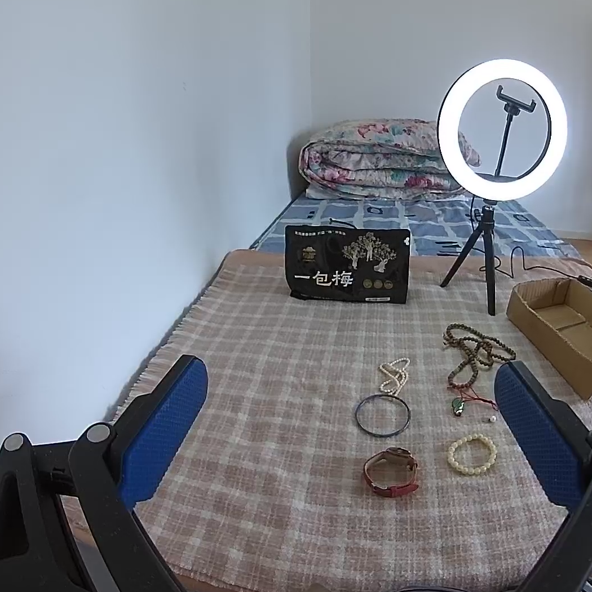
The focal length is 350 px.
Looking at the image, the black printed pouch is positioned relative to the red-strapped watch in this vertical direction: up.
Measured along the camera's axes, the move that sends the empty cardboard box at (581, 338) to where the red-strapped watch at (392, 471) is comes to 375 mm to the left, 98 mm down and 180 mm back.
The black printed pouch lies, in relation to the empty cardboard box at (581, 338), on the left side of it in the image.
the black printed pouch is the destination; in depth from the camera, the red-strapped watch goes farther
